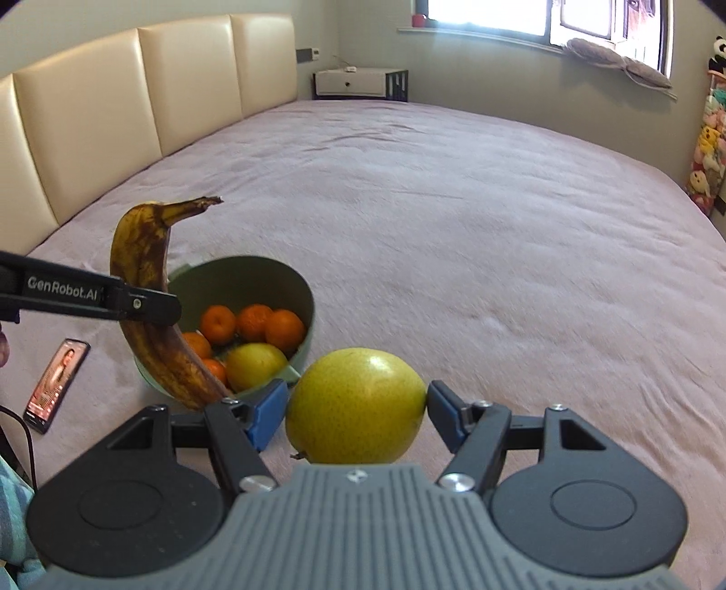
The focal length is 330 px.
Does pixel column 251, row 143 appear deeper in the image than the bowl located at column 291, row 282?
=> yes
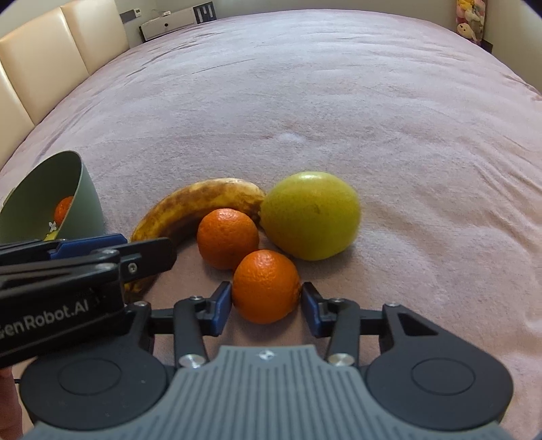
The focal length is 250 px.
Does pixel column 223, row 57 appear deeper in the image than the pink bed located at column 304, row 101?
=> yes
